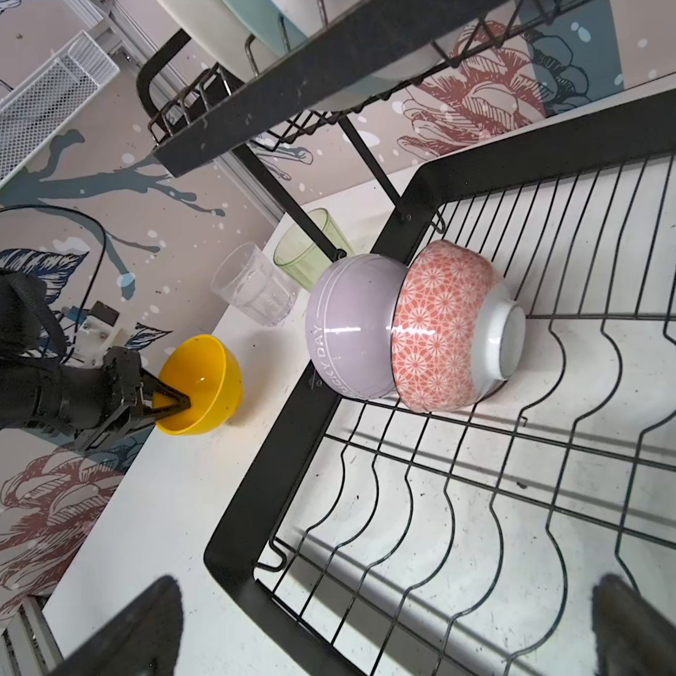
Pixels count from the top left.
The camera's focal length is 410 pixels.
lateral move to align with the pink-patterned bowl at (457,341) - Right: 43 mm.
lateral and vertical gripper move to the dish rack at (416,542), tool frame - Right: 22 mm / down: 148 mm.
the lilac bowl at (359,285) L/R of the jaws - Left.
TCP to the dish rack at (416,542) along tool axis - 141 mm.
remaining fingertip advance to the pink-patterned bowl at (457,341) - 157 mm.
